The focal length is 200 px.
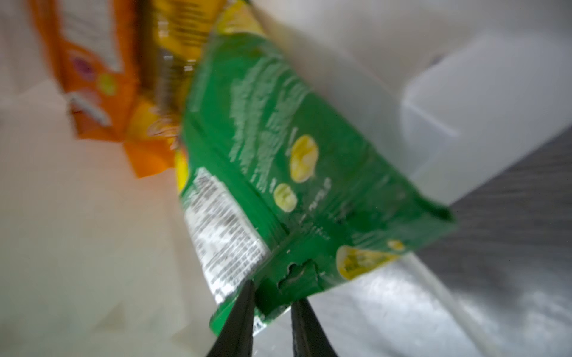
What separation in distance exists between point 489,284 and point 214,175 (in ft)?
0.430

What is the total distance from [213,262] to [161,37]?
0.123 meters

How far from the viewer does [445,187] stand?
84 mm

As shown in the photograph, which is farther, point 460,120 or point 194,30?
point 194,30

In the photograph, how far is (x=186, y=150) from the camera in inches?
4.93

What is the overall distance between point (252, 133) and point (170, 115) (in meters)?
0.088

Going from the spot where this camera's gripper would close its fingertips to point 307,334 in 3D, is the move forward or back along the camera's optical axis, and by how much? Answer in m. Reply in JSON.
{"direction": "back", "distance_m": 0.030}

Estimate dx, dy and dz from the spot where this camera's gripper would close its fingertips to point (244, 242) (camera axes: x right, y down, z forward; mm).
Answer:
(-14, -21, 8)

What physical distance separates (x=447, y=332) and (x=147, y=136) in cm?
22.0

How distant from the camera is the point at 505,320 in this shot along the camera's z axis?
8.0cm

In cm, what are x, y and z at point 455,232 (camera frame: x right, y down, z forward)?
(7.7, 2.1, 8.5)

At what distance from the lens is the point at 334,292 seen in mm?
133

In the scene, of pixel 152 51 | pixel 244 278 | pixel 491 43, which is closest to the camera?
pixel 491 43

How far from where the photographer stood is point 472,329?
0.285 ft

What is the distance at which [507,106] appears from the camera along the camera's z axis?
0.224 feet

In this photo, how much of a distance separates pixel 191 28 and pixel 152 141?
9.2 cm

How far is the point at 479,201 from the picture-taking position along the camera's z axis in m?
0.078

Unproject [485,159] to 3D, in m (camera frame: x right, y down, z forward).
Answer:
(0.079, -0.007, 0.075)

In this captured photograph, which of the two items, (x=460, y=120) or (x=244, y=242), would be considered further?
(x=244, y=242)

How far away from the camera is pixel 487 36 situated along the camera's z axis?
6.8 cm

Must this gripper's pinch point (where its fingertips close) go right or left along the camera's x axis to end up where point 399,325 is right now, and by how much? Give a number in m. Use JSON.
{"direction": "right", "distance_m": 0.069}

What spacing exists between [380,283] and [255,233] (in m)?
0.075

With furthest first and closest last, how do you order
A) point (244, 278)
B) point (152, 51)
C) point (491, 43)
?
point (152, 51)
point (244, 278)
point (491, 43)

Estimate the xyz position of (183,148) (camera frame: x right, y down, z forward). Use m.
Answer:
(-0.057, -0.019, 0.127)

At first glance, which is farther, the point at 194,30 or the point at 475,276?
the point at 194,30

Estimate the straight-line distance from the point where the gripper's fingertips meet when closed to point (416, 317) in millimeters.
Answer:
76

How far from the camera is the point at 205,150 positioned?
113 mm
